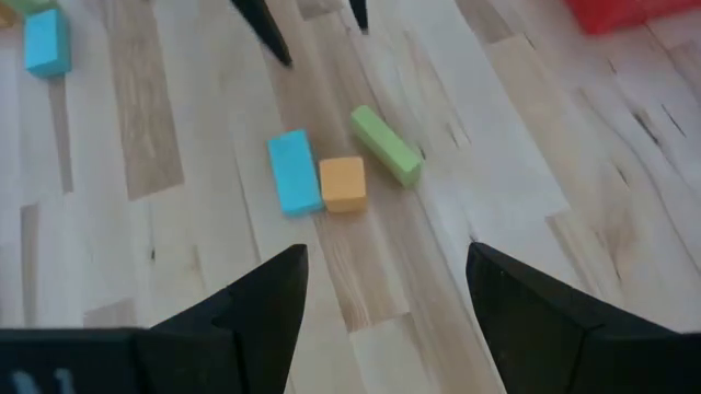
| range to point x=323, y=56 (cm) | 30.1 |
| dist point x=619, y=124 to point x=112, y=90 (cm) | 41.6 |
| camera depth of point x=112, y=90 (cm) | 30.8 |
| point x=123, y=320 depth (cm) | 24.6 |
| point x=569, y=154 distance from point x=323, y=56 (cm) | 20.9 |
| est. distance point x=123, y=320 to point x=148, y=140 (cm) | 14.1 |
| estimated depth of point x=148, y=140 (cm) | 28.9 |
